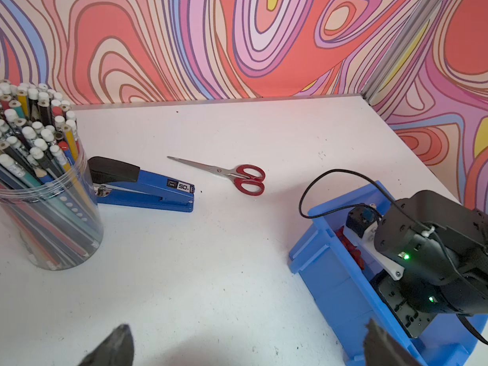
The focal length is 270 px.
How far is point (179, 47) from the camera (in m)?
0.509
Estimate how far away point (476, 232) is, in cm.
22.9
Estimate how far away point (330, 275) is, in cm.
35.1
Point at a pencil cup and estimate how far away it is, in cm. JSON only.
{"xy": [53, 214], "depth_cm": 25.0}
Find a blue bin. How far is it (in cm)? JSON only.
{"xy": [345, 296], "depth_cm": 33.7}
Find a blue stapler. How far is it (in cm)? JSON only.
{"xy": [126, 186], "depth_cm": 36.7}
